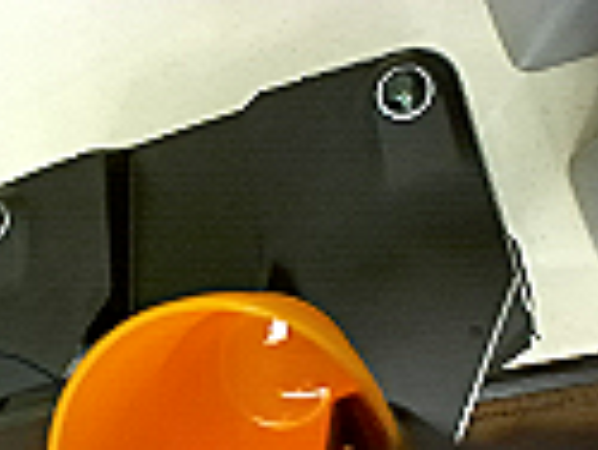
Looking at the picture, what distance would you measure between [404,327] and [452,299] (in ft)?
0.164

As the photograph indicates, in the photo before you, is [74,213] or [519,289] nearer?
[519,289]

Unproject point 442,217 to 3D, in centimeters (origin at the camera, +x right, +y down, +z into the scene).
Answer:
(13.4, -0.7, 40.2)

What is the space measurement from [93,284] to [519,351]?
1.515 ft

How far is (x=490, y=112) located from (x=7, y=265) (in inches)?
28.13

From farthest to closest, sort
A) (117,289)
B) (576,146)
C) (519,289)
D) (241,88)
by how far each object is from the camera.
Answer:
(241,88) > (576,146) > (117,289) > (519,289)

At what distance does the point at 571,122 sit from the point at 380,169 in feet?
1.282

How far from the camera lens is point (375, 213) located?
421 mm

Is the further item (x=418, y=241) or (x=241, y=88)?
(x=241, y=88)

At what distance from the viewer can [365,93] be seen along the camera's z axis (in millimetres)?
439

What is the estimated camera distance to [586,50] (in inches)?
23.43

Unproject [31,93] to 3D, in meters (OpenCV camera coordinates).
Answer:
(-0.583, -0.287, 0.941)

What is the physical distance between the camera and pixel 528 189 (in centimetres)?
63.8

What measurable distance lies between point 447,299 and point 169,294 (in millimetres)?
309

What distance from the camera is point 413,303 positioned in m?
0.396

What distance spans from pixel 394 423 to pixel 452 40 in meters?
0.708

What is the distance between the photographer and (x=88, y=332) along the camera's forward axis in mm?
497

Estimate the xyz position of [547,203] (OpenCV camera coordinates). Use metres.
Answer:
(0.364, -0.032, 0.630)

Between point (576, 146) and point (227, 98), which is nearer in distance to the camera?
point (576, 146)

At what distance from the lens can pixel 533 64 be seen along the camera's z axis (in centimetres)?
62.6

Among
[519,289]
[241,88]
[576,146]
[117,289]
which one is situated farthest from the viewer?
[241,88]

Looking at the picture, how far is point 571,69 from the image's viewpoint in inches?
24.93

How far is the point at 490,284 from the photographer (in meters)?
0.379
